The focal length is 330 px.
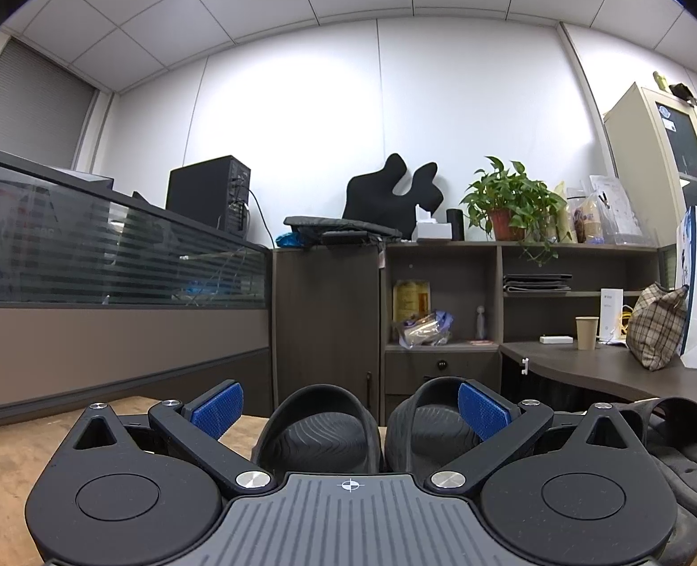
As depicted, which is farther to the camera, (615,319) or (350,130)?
(350,130)

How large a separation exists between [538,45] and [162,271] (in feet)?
7.395

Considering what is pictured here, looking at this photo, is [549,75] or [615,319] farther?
[549,75]

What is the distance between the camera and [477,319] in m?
1.295

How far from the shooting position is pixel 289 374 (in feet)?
3.889

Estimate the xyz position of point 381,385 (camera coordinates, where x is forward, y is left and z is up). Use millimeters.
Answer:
(1096, -113, -350)

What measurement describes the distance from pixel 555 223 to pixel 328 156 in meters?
1.090

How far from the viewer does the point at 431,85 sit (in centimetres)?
149.8

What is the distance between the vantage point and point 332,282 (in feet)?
3.806

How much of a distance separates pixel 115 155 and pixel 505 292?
2.665 metres

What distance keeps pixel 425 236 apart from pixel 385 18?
1601 mm

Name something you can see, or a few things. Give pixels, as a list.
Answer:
- wooden desk [22, 445]
- grey slippers [322, 433]

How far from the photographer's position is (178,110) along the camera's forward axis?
5.980 ft

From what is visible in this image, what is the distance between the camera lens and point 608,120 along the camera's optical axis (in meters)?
1.149

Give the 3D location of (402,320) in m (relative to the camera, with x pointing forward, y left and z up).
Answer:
(1.230, -0.201, -0.140)

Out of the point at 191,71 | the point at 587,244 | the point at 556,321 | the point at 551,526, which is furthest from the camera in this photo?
the point at 191,71

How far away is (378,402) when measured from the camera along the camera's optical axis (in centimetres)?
108.6

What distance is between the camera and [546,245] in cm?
97.0
